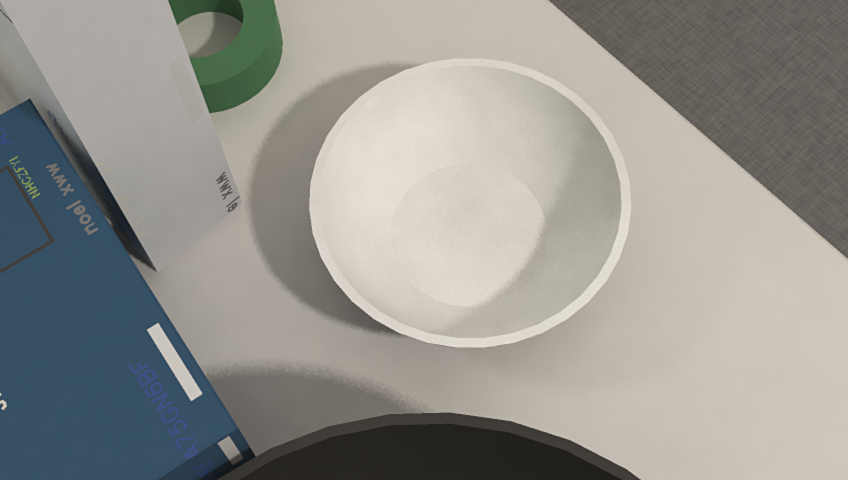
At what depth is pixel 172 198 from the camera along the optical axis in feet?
1.28

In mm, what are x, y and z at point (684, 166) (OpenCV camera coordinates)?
(91, -26, 430)

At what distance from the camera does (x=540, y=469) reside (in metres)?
0.33

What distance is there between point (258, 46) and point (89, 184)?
79 mm

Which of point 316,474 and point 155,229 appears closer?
point 316,474

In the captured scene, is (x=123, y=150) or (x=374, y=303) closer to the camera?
(x=123, y=150)

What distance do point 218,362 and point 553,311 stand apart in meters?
0.11

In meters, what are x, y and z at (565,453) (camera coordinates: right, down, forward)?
(0.037, 0.055, 0.319)

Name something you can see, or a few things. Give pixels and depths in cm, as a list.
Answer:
- bowl (470, 202): 42.2 cm

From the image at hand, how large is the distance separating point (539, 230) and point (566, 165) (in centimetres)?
2.4

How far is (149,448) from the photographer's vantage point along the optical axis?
0.31 metres

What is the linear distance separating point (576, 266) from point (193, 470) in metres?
0.15

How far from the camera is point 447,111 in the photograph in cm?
42.2

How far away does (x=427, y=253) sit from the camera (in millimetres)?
415

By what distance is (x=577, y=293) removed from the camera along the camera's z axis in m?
0.39

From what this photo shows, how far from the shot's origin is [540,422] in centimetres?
39.5

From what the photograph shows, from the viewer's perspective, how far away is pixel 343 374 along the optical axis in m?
0.40

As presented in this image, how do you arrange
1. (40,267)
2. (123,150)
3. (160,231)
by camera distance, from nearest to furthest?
(40,267)
(123,150)
(160,231)
